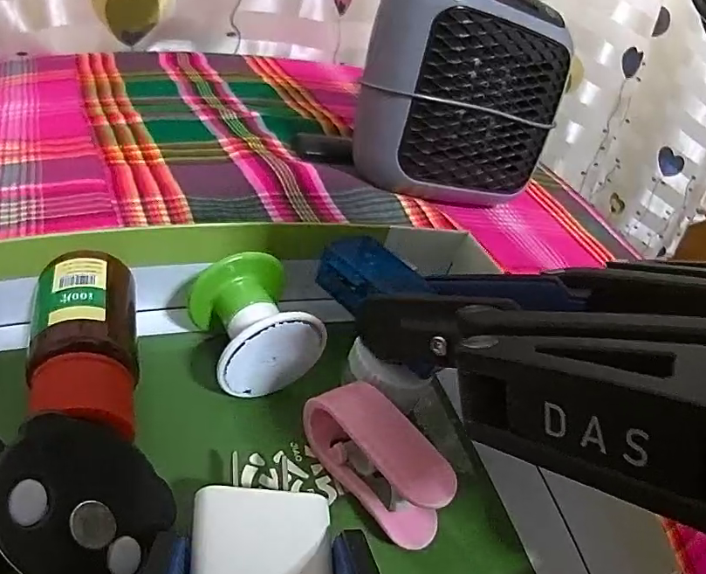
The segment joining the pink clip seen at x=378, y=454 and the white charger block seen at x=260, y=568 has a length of 0.042 m.
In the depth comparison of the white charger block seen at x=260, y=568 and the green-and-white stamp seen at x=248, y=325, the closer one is the white charger block.
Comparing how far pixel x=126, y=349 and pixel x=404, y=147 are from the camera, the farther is pixel x=404, y=147.
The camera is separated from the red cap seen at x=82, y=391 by 0.109 m.
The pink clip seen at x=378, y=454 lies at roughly 0.128 m from the camera.
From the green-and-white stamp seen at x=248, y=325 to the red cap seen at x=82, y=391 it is 0.048 m.
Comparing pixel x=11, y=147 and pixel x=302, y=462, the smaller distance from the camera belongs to pixel x=302, y=462.
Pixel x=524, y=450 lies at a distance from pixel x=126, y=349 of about 0.094 m.
